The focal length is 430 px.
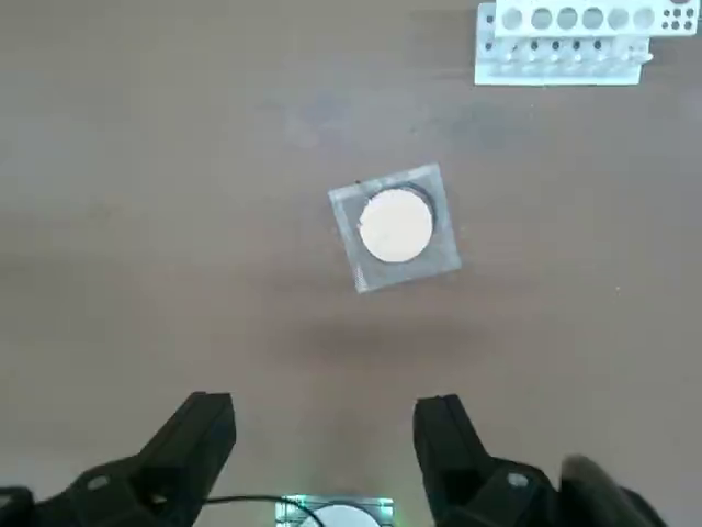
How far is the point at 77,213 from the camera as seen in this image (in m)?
0.625

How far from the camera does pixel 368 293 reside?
63.9cm

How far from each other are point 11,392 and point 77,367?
4.89 inches

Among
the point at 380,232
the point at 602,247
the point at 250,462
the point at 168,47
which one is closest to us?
the point at 380,232

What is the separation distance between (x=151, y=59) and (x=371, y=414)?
2.012 feet

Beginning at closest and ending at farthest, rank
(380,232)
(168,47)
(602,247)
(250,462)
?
(380,232) < (168,47) < (602,247) < (250,462)

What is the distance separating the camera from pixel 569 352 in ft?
2.130

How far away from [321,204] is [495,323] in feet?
1.035

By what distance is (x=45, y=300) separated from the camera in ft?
2.145

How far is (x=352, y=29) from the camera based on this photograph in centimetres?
56.7

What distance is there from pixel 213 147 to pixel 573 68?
50.1 centimetres

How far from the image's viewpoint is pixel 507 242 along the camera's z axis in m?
0.618

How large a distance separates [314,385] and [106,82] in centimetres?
53.4

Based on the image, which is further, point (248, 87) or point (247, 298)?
point (247, 298)

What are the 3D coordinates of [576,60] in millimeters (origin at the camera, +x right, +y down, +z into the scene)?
(292, -273, 553)

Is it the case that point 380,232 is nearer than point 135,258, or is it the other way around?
point 380,232

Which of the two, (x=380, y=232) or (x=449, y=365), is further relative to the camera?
(x=449, y=365)

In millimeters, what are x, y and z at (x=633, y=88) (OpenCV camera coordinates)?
(379, -244, 571)

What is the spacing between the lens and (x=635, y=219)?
606 mm

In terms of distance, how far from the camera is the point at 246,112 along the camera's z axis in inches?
23.27

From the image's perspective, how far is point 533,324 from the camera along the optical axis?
0.642m

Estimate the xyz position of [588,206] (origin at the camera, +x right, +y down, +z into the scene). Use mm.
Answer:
(336, -88, 605)

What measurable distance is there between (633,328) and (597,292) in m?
0.083
